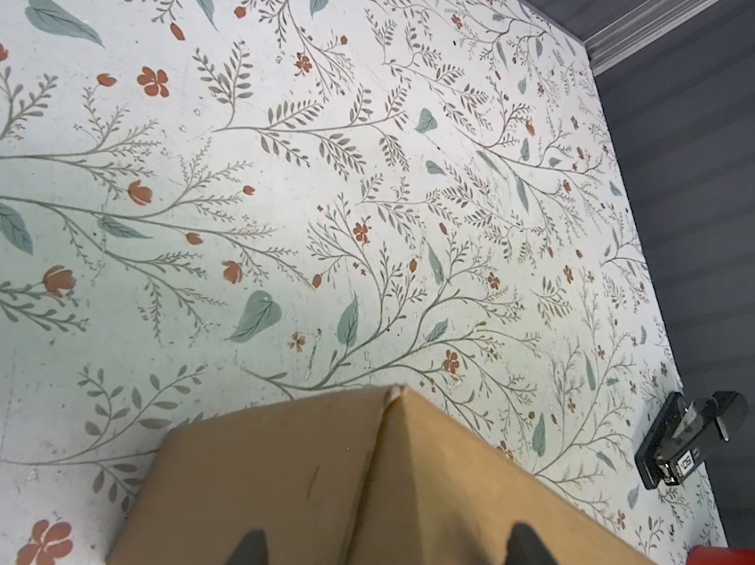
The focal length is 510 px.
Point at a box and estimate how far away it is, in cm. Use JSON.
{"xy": [386, 503], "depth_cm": 8.8}
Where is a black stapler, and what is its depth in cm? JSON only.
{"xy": [690, 427], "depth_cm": 50.8}
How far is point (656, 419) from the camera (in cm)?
54.4
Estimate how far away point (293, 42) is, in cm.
33.8
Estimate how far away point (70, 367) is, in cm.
20.3
